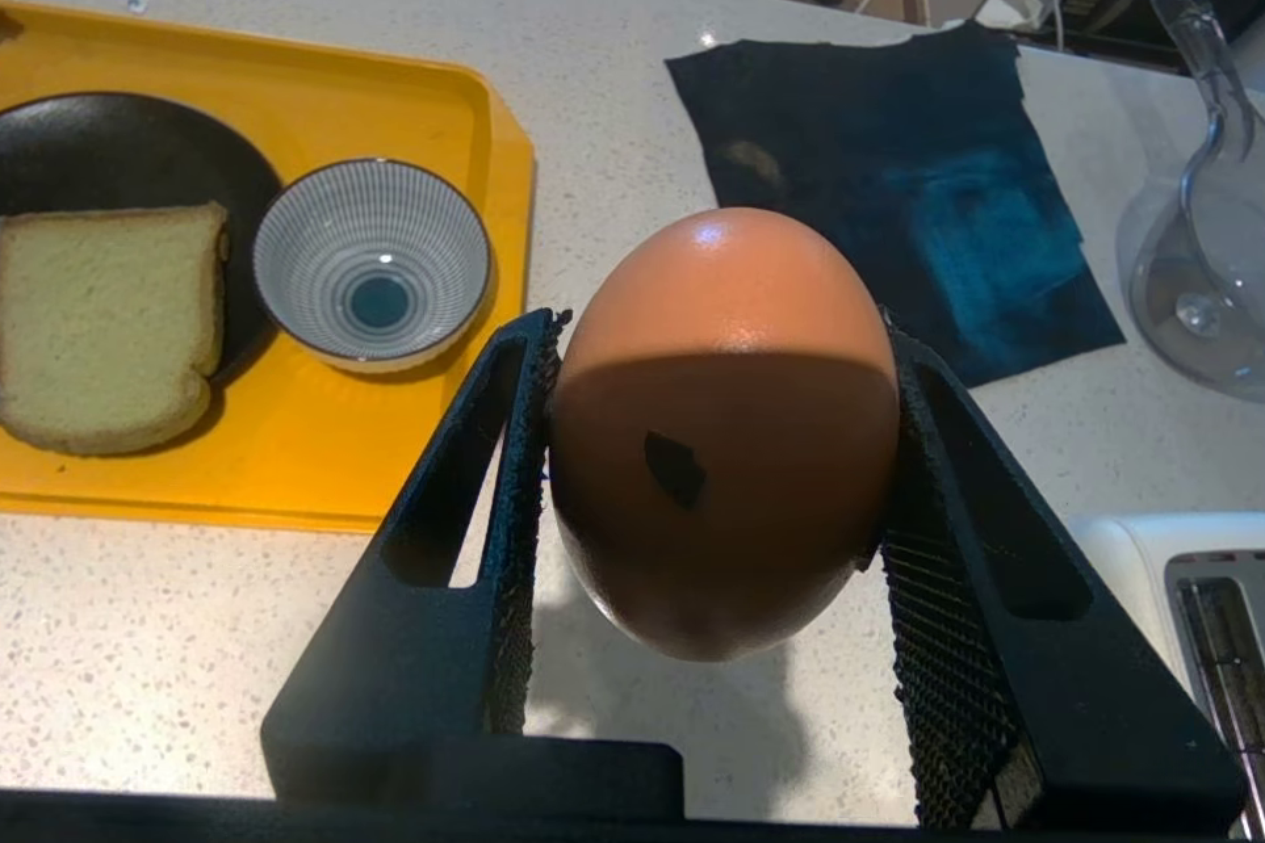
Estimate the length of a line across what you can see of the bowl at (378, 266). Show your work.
Physical span ≈ 11.7 cm
Opposite edges: (281, 193), (464, 330)
Span in the image = sqrt((464 - 281)^2 + (330 - 193)^2) = 229 px
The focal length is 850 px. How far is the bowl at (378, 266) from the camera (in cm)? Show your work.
Distance = focal length * physical span / span in the image = 850 * 11.7 / 229 = 43.4 cm
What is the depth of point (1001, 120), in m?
0.613
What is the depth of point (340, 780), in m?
0.066
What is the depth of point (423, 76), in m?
0.531
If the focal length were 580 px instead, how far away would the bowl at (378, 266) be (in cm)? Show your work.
Distance = focal length * physical span / span in the image = 580 * 11.7 / 229 = 29.6 cm
